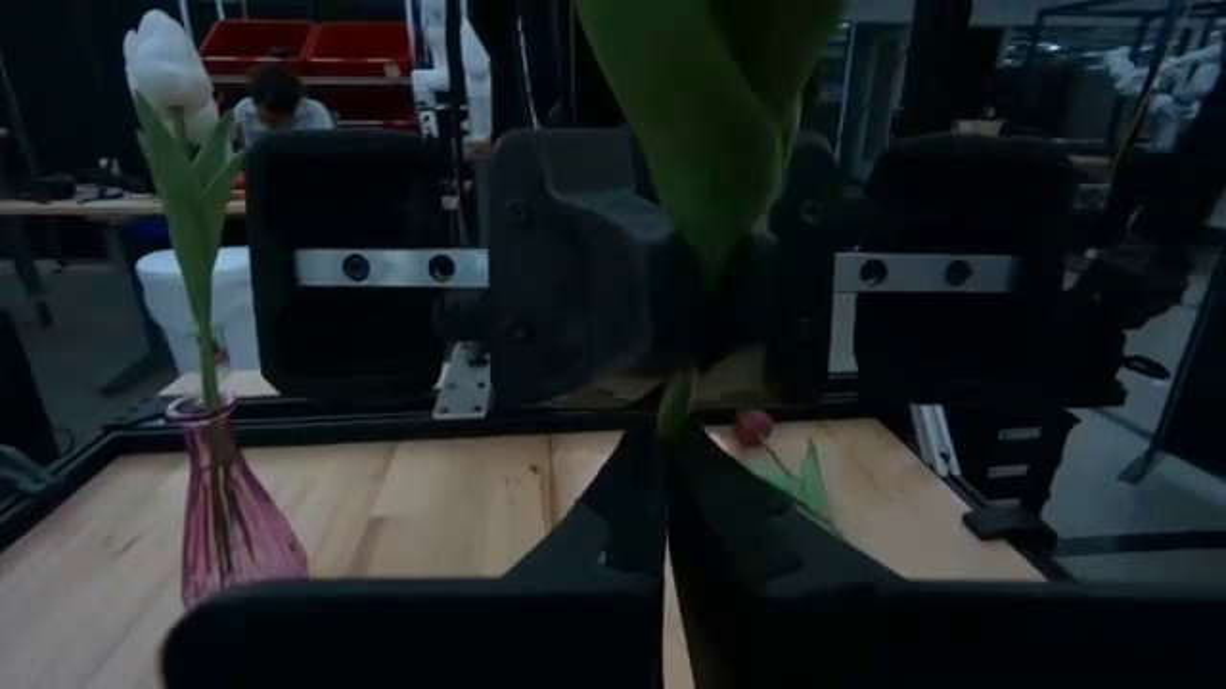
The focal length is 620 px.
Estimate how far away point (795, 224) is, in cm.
13.2
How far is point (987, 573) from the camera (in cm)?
42.7
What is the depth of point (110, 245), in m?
2.69
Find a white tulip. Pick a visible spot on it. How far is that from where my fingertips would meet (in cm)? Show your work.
Where the fingertips would meet: pixel (674, 458), depth ≈ 11.0 cm
White tulip: pixel (163, 66), depth ≈ 29.7 cm
Ahead = object depth - fingertip depth = 29.7 - 11.0 = 18.7 cm
Right of the fingertips ≈ -22.9 cm
Down from the fingertips ≈ -15.7 cm
Distance = sqrt(ahead^2 + right^2 + down^2) = sqrt(18.7^2 + (-22.9)^2 + (-15.7)^2) = 33.5 cm
